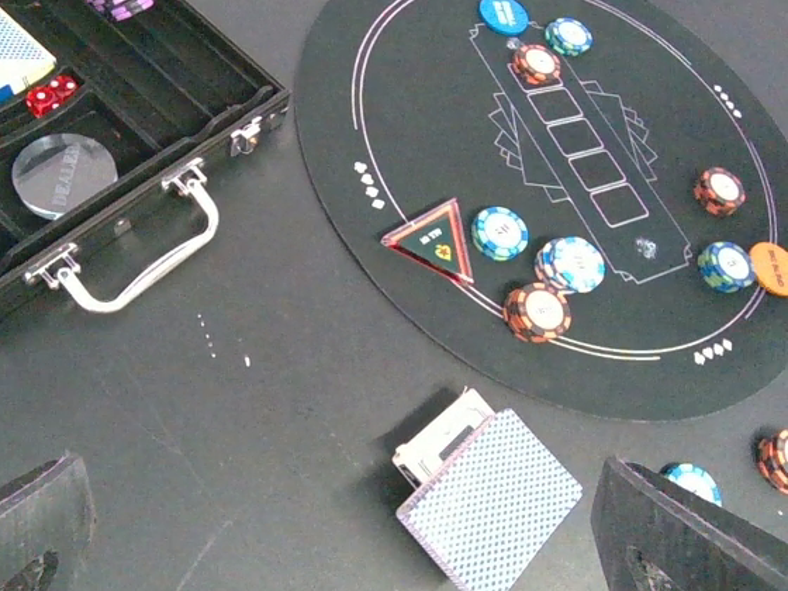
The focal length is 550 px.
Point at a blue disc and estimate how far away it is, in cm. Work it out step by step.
Location: (504, 16)
Endpoints: (479, 3), (526, 26)
Size in the image = √((526 − 479)² + (26 − 3)²) = 52 px
Actual size ≈ 4.9 cm
Depth = focal length × actual size / size in the image = 550 × 4.9 / 52 = 51.8 cm
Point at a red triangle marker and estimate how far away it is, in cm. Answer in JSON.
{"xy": [432, 241], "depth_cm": 39.3}
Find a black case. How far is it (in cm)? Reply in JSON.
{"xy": [170, 94], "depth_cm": 38.6}
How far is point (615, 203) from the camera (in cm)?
45.4
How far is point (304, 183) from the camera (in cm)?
39.6
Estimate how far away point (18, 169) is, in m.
0.338
